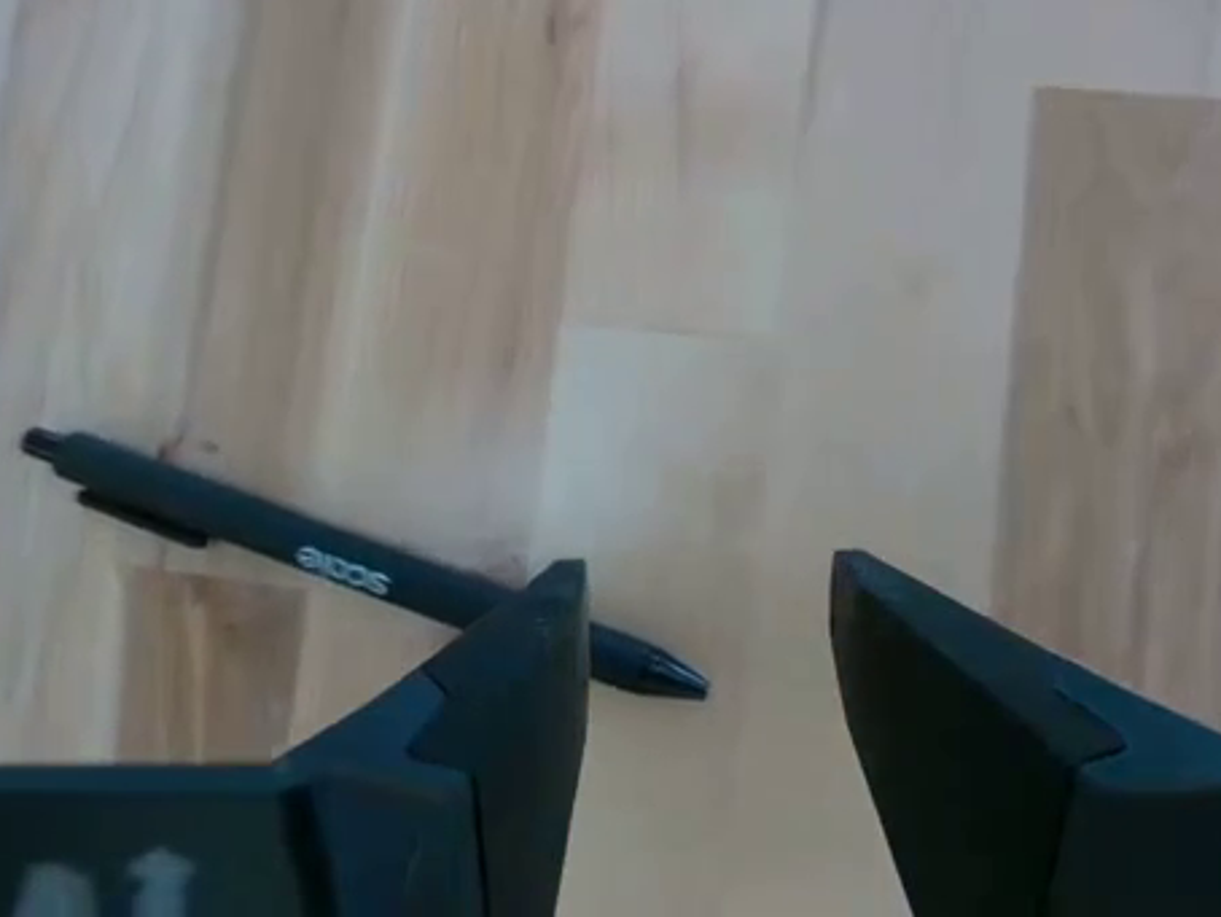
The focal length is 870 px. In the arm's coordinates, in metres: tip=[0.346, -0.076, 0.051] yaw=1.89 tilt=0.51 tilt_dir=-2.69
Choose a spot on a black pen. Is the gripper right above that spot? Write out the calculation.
Black pen: at (361, 571)
Where the gripper would land: (701, 587)
Error right in the picture ≈ -0.064 m
Error up in the picture ≈ 0.003 m
Picture right, in the arm's axes = (cos(yaw), sin(yaw)) = (cos(1.89), sin(1.89)) = (-0.314, 0.949)
Picture up, in the arm's axes = (-sin(yaw), cos(yaw)) = (-0.949, -0.314)
Move = error right × picture right + error up × picture up = -0.064 × (-0.314, 0.949) + 0.003 × (-0.949, -0.314) = (0.017, -0.062) m
New position = tip + move = (0.346, -0.076) + (0.017, -0.062) = (0.363, -0.138) m
Length of the move = √(0.017² + (-0.062)²) = 0.064 m
Lined up (within 0.02 m)? 0.064 ≥ 0.02, so no
